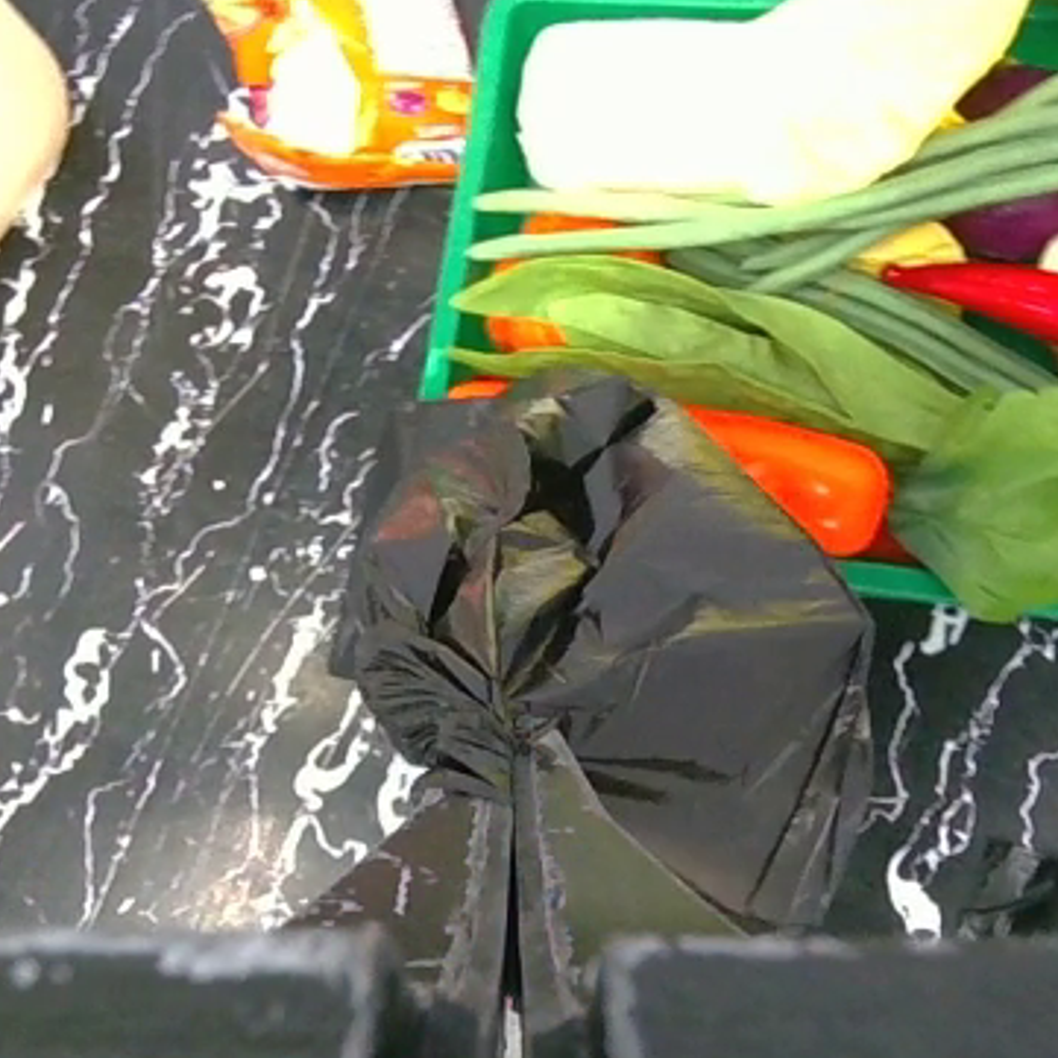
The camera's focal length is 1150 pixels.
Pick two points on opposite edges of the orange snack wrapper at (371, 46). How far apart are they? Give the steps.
Actual size ≈ 11.4 cm
Edges: (237, 77), (457, 27)
Size in the image = sqrt((457 - 237)^2 + (77 - 27)^2) = 226 px
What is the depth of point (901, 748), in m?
0.482
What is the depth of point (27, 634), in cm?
56.2
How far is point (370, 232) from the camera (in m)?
0.556
